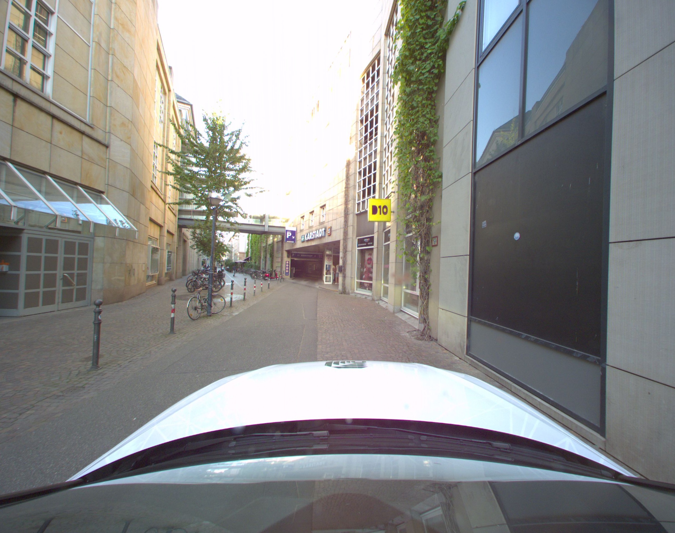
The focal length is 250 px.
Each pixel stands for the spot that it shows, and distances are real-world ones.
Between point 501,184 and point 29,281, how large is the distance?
11223 mm

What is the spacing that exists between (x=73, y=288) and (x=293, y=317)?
7087 millimetres

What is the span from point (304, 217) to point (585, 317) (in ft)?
71.7

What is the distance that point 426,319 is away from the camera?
5.86m

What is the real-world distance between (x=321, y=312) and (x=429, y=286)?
158 inches

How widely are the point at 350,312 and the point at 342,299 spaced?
11.5ft

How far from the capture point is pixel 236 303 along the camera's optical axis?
426 inches

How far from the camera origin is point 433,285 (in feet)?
18.3

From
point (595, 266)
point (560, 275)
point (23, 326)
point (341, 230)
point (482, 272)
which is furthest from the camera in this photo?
point (341, 230)

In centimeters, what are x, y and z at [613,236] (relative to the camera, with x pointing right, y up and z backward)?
(225, 23, -210)

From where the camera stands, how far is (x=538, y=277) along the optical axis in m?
2.82

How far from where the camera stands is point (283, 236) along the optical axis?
28.9 metres

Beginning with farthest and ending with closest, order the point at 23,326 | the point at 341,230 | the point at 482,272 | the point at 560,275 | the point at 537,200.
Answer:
the point at 341,230 → the point at 23,326 → the point at 482,272 → the point at 537,200 → the point at 560,275

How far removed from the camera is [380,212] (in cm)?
914

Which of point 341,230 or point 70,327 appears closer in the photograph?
point 70,327

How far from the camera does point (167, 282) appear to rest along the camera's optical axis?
19680 millimetres

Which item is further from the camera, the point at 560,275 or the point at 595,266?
the point at 560,275

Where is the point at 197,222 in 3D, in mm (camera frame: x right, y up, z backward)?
(-11171, 3232, -19516)

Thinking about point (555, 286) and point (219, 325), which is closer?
point (555, 286)

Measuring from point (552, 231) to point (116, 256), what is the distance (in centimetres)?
1234

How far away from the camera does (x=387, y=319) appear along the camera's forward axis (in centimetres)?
765

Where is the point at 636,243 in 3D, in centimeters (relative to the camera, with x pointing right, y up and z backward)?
(226, 16, -194)

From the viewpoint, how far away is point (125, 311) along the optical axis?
803 cm
